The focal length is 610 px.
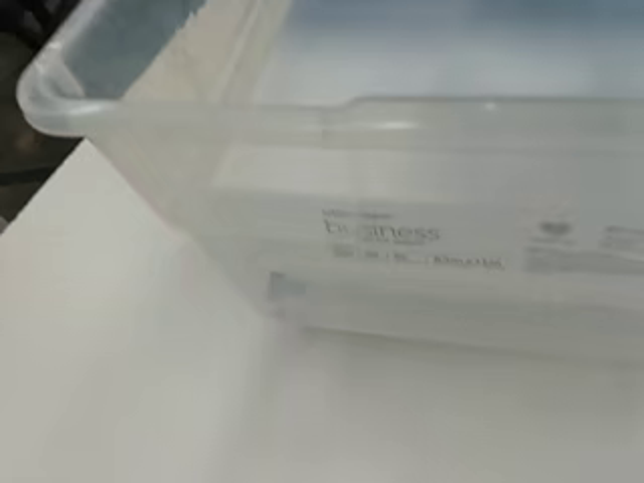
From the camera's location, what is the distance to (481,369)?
32.1 centimetres

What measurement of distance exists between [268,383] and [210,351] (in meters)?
0.042

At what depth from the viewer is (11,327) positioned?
1.281 ft

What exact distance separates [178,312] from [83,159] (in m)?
0.174

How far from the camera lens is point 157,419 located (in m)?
0.336

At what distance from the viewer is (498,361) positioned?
322 millimetres

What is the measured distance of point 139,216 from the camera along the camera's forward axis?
42.7 centimetres

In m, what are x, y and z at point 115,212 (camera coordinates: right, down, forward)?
(-0.148, -0.021, 0.434)

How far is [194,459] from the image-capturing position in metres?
0.319

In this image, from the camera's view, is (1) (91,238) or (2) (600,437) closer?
(2) (600,437)

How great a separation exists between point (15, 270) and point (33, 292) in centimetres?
2.7

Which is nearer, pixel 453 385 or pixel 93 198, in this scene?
pixel 453 385

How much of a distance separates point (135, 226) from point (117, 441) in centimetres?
15.1

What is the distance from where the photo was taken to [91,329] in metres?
0.378

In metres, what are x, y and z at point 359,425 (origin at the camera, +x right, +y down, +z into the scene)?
(0.018, 0.095, 0.314)

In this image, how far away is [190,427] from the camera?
330 millimetres

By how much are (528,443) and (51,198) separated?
363 mm

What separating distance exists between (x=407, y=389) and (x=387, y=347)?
27 mm

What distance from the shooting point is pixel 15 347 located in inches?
15.00

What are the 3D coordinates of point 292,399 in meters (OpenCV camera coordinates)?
(-0.017, 0.085, 0.329)

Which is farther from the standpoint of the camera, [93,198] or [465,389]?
[93,198]
